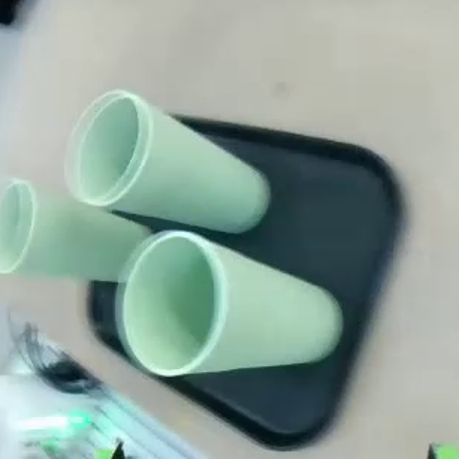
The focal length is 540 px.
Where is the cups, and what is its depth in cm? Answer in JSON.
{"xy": [225, 314], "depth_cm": 29.9}
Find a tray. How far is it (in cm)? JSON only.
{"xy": [359, 193], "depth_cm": 43.5}
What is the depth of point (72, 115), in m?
0.69
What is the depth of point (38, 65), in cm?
77.1
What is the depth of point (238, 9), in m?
0.53
